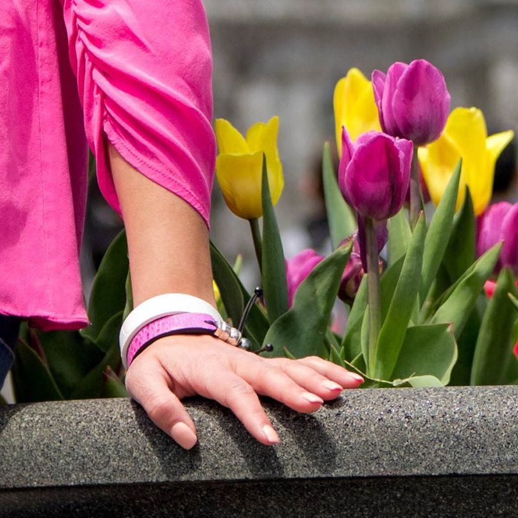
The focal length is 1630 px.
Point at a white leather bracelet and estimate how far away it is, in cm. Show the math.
Location: (160, 311)
Edge pixels: (118, 336), (202, 300)
Size in pixels = √((202 - 118)² + (336 - 300)²) = 91 px
True size ≈ 6.3 cm
Distance = focal length · true size / size in pixels = 1630 · 6.3 / 91 = 112.8 cm
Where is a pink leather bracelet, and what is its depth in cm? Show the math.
Location: (169, 329)
Edge pixels: (129, 344), (212, 316)
Size in pixels = √((212 - 129)² + (344 - 316)²) = 88 px
True size ≈ 6.0 cm
Distance = focal length · true size / size in pixels = 1630 · 6.0 / 88 = 111.1 cm
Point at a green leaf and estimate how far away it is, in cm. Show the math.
Location: (272, 258)
Edge pixels: (263, 155), (276, 318)
Size in pixels = √((276 - 263)² + (318 - 155)²) = 164 px
True size ≈ 13.5 cm
Distance = focal length · true size / size in pixels = 1630 · 13.5 / 164 = 134.2 cm
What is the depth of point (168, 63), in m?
1.15
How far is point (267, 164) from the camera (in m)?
1.40
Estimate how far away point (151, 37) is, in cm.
114.4
